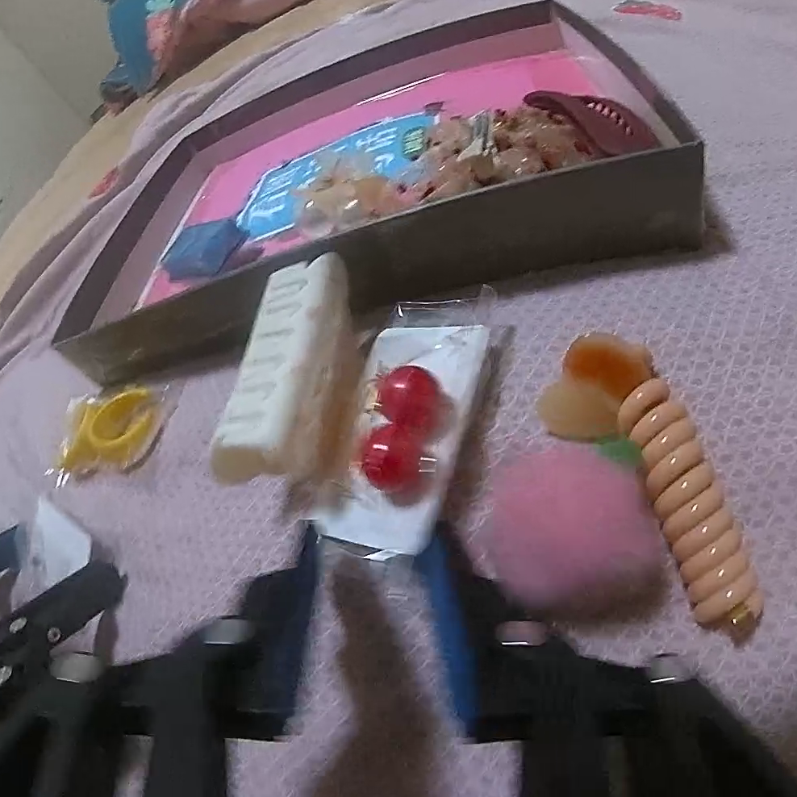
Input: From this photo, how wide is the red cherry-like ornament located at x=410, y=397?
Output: 1.7 cm.
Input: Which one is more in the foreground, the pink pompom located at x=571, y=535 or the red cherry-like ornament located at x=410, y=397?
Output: The pink pompom.
